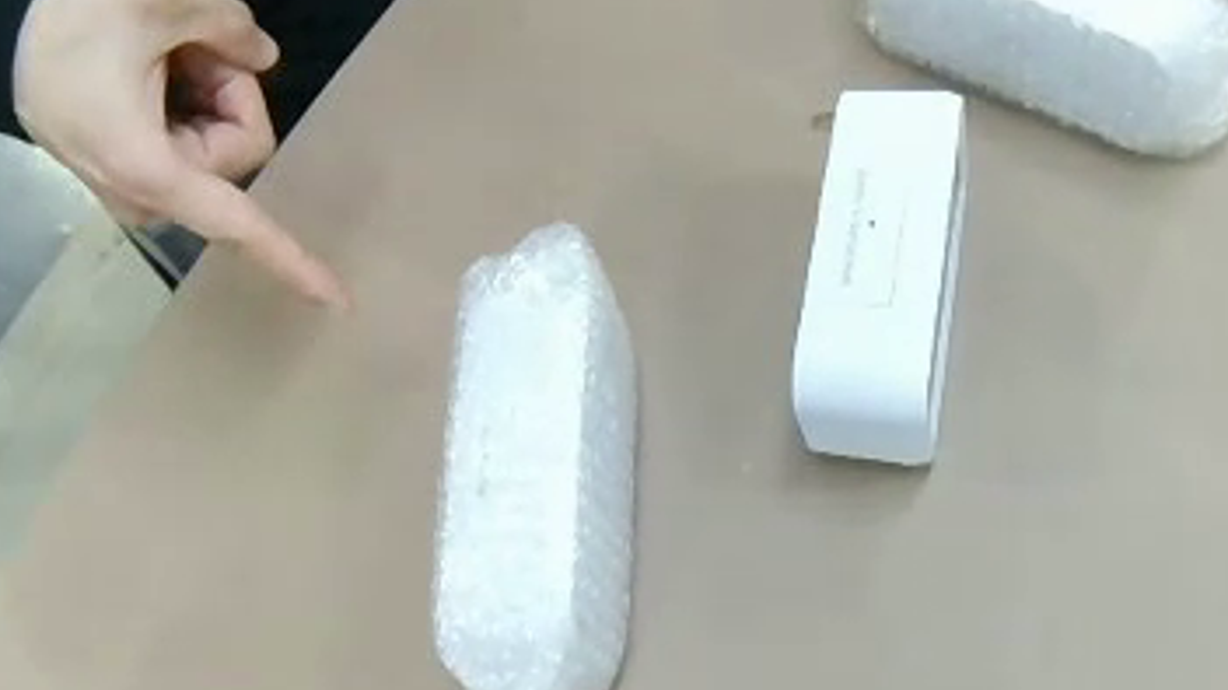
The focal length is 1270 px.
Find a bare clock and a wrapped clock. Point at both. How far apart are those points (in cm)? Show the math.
Bare clock: at (883, 267), depth ≈ 43.7 cm
Wrapped clock: at (537, 481), depth ≈ 41.7 cm
Gap across the image ≈ 13.9 cm
Depth gap = 43.7 - 41.7 = 2.0 cm
Total distance = sqrt(gap across the image^2 + depth gap^2) = sqrt(13.9^2 + 2.0^2) = 14.0 cm
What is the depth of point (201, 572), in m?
0.508
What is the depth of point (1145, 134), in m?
0.498
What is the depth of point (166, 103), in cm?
43.3
